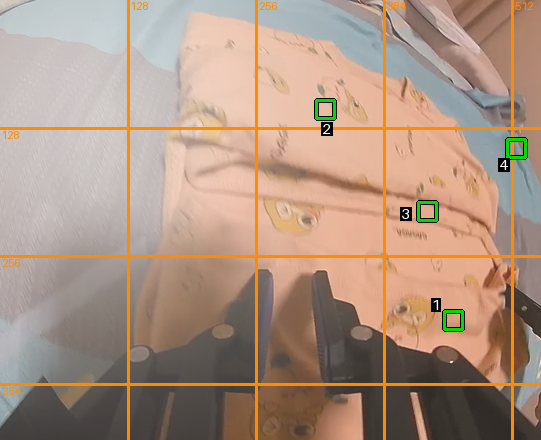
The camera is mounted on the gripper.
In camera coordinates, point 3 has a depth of 19.7 cm.
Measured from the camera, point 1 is 14.5 cm away.
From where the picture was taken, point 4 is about 45.2 cm away.
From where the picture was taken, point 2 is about 17.8 cm away.
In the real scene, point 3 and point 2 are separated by 11.3 cm, point to point.
